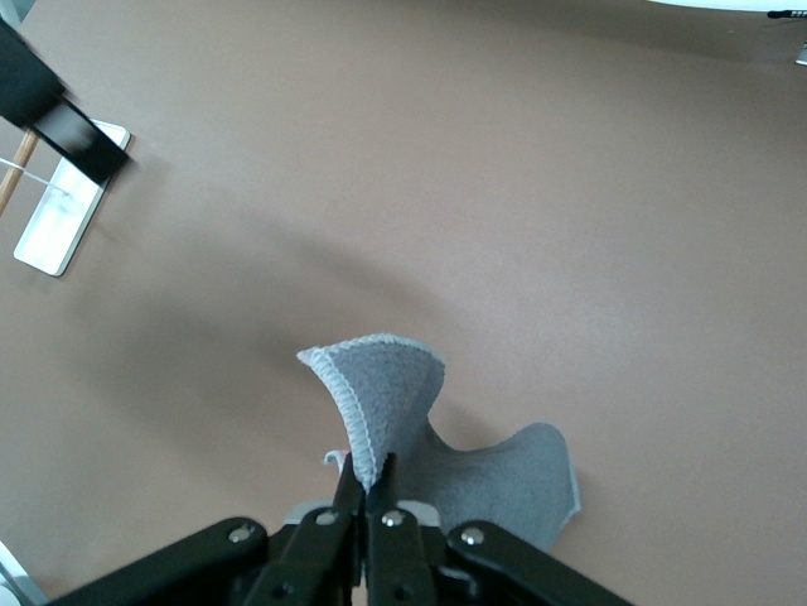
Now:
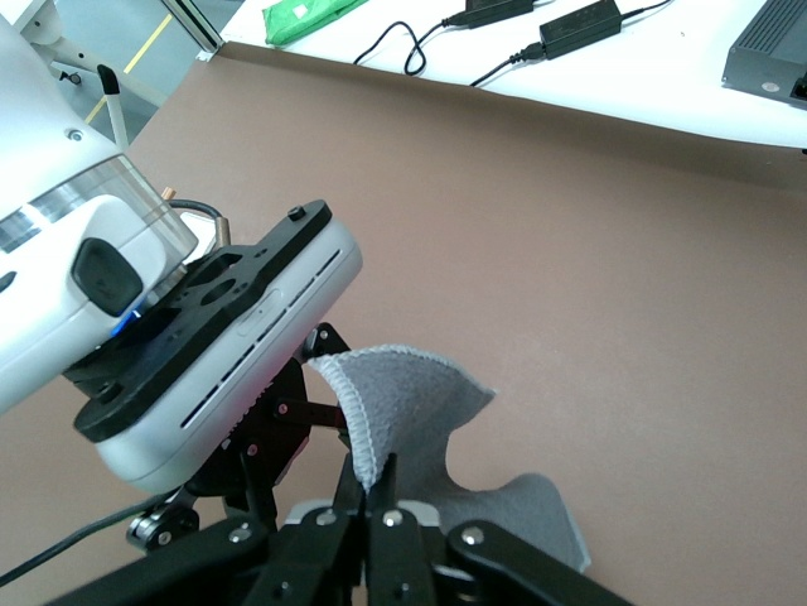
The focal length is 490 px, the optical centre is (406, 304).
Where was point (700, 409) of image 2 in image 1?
[644, 307]
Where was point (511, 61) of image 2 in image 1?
out of view
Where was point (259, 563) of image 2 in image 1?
on the gripper
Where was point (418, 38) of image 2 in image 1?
out of view
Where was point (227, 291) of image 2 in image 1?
moved
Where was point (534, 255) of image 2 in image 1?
[472, 150]
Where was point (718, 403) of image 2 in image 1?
[662, 300]
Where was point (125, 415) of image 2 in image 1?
moved
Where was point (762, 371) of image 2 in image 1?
[708, 264]
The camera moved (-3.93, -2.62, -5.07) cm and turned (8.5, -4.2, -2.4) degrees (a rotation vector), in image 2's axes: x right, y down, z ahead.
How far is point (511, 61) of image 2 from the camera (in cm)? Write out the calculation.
In image 1: out of view, so can't triangulate
Depth ≈ 75.2 cm
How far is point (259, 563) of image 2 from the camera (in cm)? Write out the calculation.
In image 1: it moves with the camera, so can't triangulate
Depth ≈ 10.7 cm
